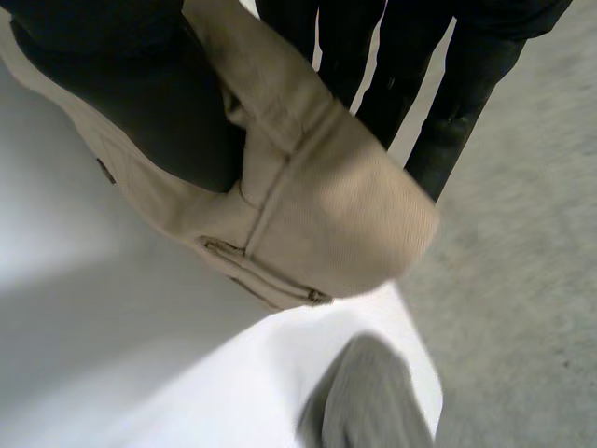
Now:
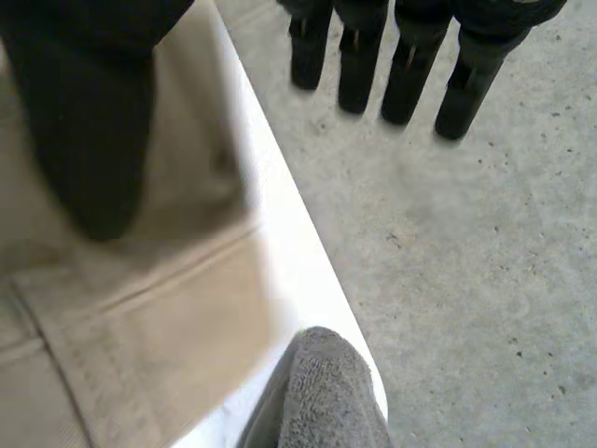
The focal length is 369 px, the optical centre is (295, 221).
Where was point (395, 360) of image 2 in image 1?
[450, 363]
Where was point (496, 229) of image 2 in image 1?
[537, 253]
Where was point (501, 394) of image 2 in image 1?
[550, 400]
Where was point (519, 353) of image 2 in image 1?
[564, 364]
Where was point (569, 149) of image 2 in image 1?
out of view
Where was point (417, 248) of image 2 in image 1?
[466, 269]
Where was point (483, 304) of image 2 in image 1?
[528, 319]
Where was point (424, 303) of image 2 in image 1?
[474, 316]
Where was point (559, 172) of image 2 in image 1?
[595, 203]
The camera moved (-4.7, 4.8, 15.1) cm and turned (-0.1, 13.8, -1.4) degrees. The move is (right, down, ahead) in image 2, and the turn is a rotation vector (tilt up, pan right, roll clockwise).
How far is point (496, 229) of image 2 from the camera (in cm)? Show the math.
In image 1: (537, 253)
Lens distortion: small
With the camera's turn undone = (537, 253) rotated by (0.1, -13.8, 1.4) degrees = (425, 253)
Parallax in x = 425 - 496 = -71 px
Pixels from centre = 425 - 295 = 130 px
Depth = (focal length · move right - pixels from centre · move ahead) / parallax = (369 · (-4.7) - 130 · 15.1) / (-71) = (-1734.3 - 1963) / (-71) = -3697.3 / (-71) = 52.1 cm
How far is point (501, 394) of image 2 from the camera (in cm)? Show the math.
In image 1: (550, 400)
Lens distortion: small
With the camera's turn undone = (550, 400) rotated by (0.1, -13.8, 1.4) degrees = (432, 382)
Parallax in x = 432 - 501 = -69 px
Pixels from centre = 432 - 295 = 137 px
Depth = (focal length · move right - pixels from centre · move ahead) / parallax = (369 · (-4.7) - 137 · 15.1) / (-69) = (-1734.3 - 2068.7) / (-69) = -3803 / (-69) = 55.1 cm
